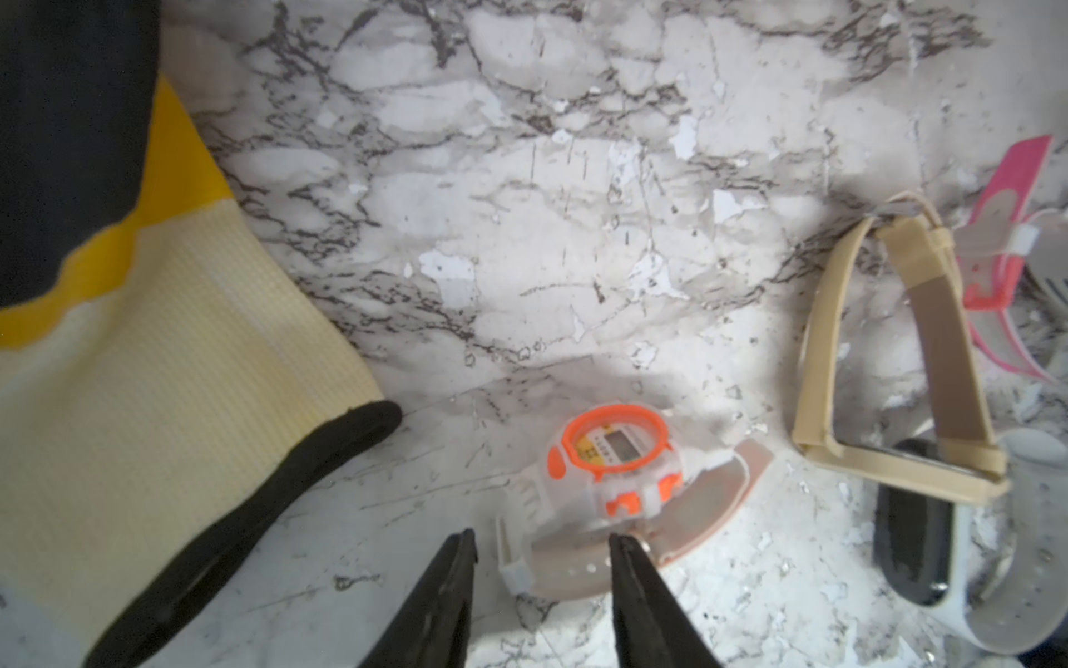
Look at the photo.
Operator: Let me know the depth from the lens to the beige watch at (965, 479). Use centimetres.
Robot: Its depth is about 8.8 centimetres.
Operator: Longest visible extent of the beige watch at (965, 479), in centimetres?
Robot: 6.9 centimetres, roughly.
